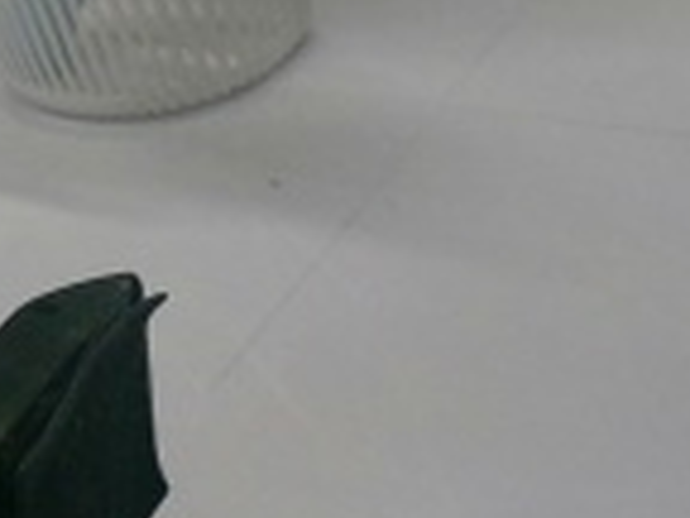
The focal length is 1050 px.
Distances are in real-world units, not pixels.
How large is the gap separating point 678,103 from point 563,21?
2.75 inches

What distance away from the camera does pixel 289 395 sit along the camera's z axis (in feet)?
0.836

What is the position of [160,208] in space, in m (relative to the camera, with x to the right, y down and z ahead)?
(-0.057, -0.015, 0.330)

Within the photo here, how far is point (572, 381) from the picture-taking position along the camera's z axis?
0.788 feet

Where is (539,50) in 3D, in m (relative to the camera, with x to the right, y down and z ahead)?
(0.068, -0.072, 0.362)

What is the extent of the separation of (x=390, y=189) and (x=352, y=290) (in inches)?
1.81

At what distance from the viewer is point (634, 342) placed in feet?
0.804

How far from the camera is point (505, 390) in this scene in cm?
24.2

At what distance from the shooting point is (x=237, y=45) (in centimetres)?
36.8

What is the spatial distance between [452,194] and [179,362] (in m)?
0.094

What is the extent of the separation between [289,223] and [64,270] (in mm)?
68

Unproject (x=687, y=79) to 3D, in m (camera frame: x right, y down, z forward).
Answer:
(0.110, -0.057, 0.329)

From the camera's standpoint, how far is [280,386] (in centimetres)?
25.7

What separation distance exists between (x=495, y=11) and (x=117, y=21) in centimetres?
13.8

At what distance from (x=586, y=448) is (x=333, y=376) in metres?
0.066

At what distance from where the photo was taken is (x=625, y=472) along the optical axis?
21.7cm

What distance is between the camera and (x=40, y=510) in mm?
74

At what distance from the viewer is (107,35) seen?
0.352m
